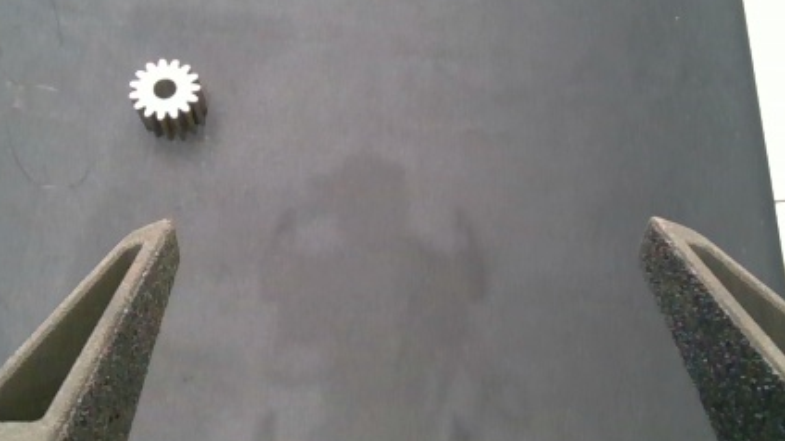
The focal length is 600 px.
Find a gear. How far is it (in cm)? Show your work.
Pixel: (167, 95)
Endpoints: (148, 66), (192, 130)
Apparent size = sqrt((192 - 148)^2 + (130 - 66)^2) = 78 px
True size: about 4.6 cm
Distance from the camera = focal length * true size / apparent size = 600 * 4.6 / 78 = 35.4 cm
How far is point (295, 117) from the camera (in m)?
0.39
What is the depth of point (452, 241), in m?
0.38
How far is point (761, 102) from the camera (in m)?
0.46
